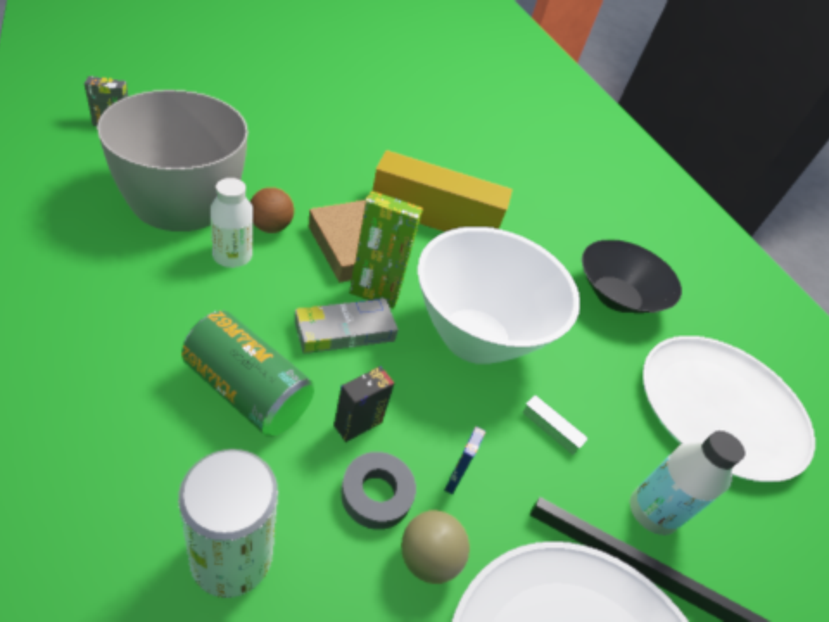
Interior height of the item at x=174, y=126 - 4 inches
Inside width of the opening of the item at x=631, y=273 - 5 inches
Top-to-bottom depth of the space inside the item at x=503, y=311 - 3 inches
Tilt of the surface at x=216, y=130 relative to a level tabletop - 82 degrees
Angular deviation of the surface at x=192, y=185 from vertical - 5 degrees
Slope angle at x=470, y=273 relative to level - 61 degrees
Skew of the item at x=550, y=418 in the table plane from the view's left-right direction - 43 degrees
